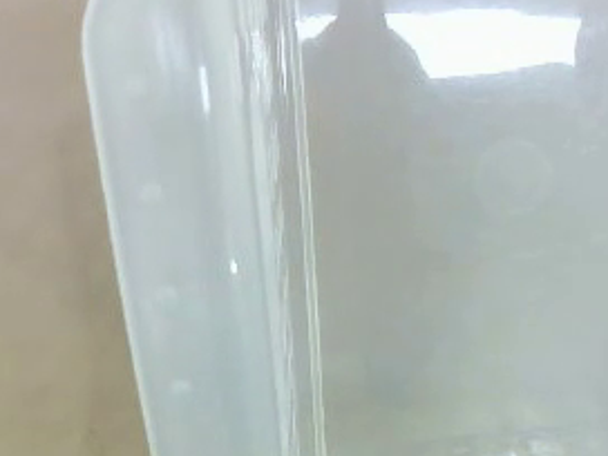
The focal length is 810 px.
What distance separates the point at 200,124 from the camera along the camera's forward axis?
0.07 meters

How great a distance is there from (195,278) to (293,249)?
8.8 centimetres

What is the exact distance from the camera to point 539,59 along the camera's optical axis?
0.15 metres

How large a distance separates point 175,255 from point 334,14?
0.297 ft

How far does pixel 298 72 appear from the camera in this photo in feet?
0.51

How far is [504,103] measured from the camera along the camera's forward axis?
6.18 inches

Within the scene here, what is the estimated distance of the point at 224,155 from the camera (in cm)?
7.6

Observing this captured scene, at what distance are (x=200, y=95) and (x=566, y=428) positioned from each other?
5.69 inches

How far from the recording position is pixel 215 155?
75 millimetres

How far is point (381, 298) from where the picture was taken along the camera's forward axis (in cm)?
17.0

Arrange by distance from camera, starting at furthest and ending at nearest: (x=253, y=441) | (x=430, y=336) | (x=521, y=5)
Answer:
(x=430, y=336), (x=521, y=5), (x=253, y=441)

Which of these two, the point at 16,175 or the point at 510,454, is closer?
the point at 16,175

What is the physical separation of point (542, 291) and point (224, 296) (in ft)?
0.36

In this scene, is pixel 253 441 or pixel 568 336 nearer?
pixel 253 441

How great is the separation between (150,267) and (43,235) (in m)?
0.10

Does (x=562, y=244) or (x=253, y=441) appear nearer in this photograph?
(x=253, y=441)

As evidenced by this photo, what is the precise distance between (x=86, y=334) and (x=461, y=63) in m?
0.10

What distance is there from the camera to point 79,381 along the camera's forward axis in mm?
176

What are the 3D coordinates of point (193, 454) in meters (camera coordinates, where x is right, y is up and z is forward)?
(-0.011, -0.023, 0.078)

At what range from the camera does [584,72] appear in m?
0.15

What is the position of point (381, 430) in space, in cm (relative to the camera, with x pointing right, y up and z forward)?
(1.8, -4.6, 18.2)

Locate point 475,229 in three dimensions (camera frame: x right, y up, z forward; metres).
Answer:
(0.035, 0.000, 0.165)

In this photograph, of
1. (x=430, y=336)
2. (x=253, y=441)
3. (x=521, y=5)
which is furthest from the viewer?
(x=430, y=336)
